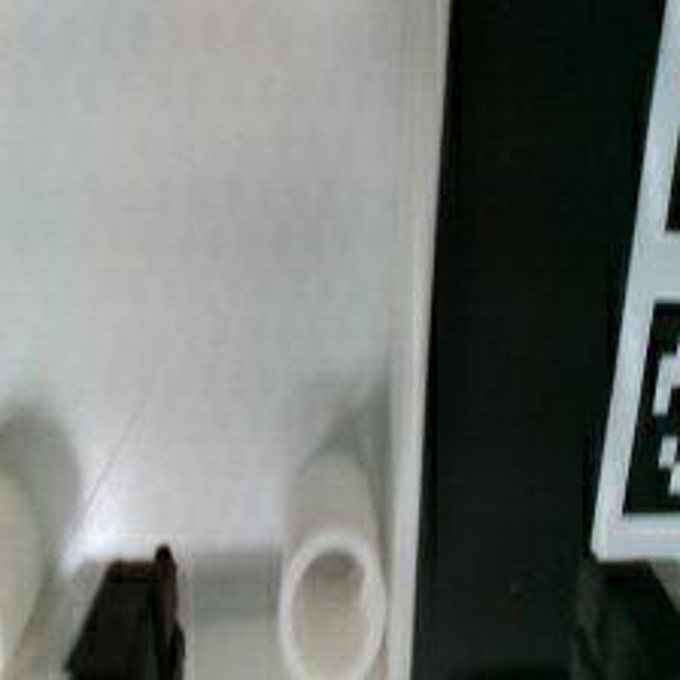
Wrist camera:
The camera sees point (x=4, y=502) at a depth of 16 centimetres.
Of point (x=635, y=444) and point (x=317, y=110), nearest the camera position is point (x=317, y=110).
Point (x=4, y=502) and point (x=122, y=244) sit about 6 centimetres from each other.
